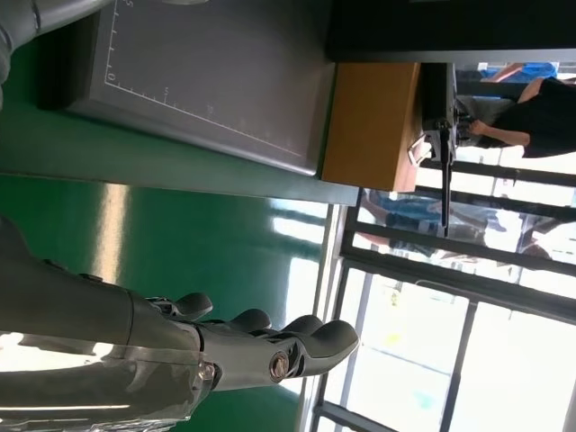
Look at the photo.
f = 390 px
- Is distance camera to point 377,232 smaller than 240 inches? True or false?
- True.
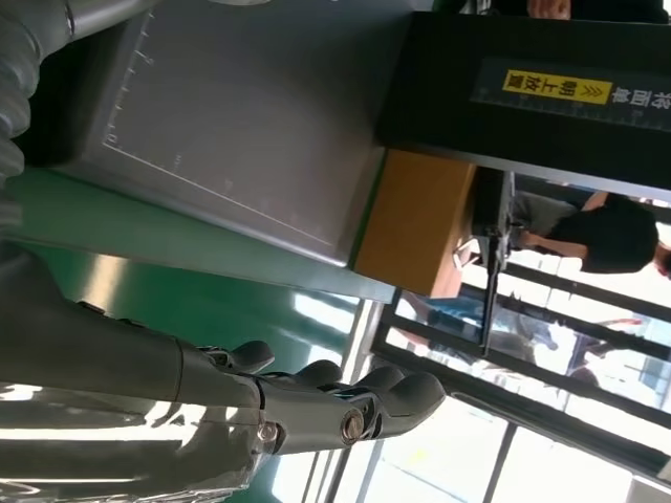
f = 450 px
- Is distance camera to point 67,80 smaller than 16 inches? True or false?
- True.
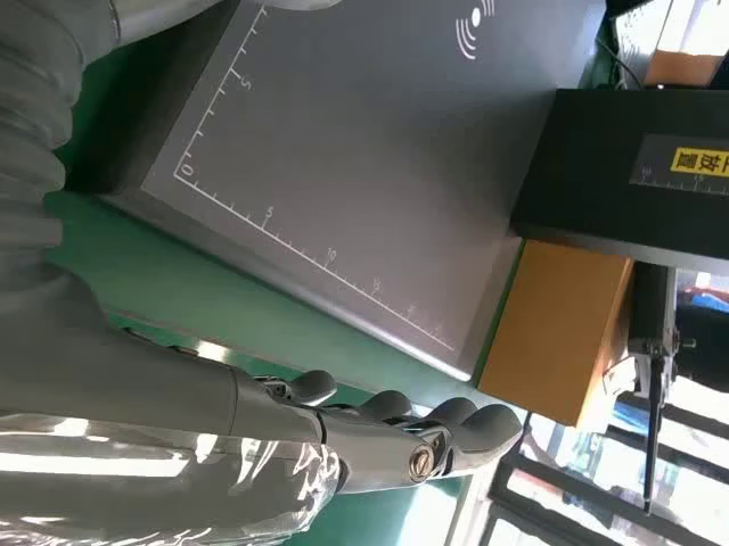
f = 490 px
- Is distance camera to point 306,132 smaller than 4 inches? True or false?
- False.
